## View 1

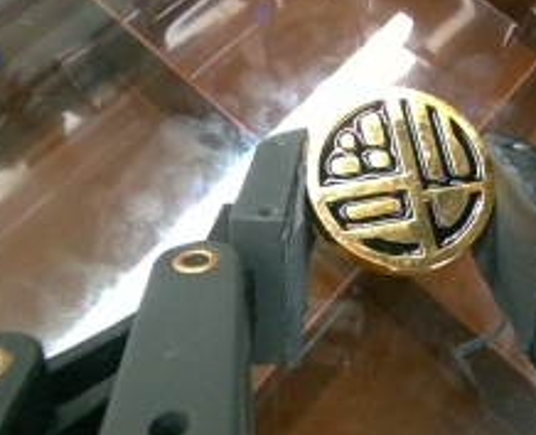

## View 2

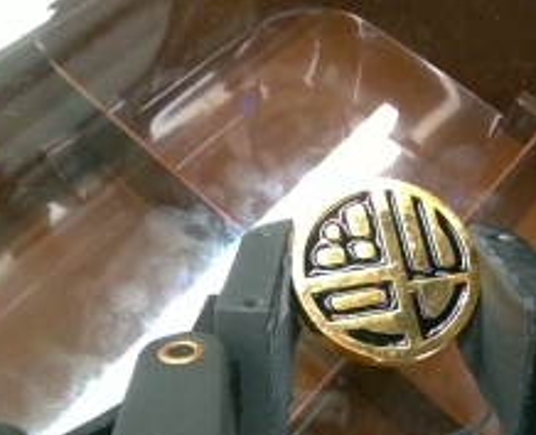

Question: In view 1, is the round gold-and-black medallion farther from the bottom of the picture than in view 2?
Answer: Yes

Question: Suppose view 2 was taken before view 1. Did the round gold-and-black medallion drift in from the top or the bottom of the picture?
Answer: The bottom

